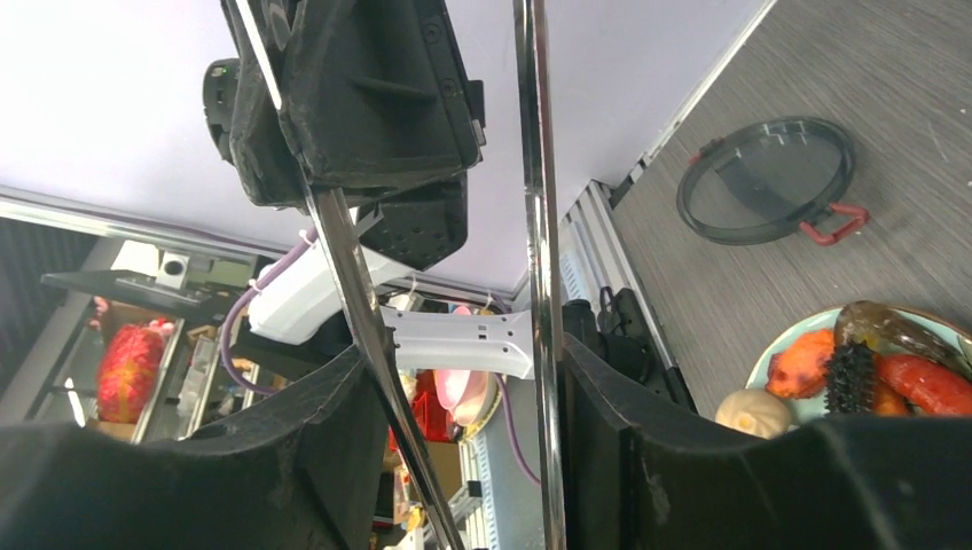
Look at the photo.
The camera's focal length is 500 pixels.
> Along the line the hand is pointing, how far ahead of the fingertips does the food seen at column 751, row 413 lie? Tell me briefly.
Around 4 inches to go.
> does the gripper need to shift right to line up with the food seen at column 751, row 413
True or false?
True
> how far sideways is the sausage seen at column 916, row 377 from the tool tip
Tell me briefly.
11 inches right, more or less.
> Moving forward 1 inch along where it's aimed, does the hand stay short of the sausage seen at column 916, row 377? True or false?
True
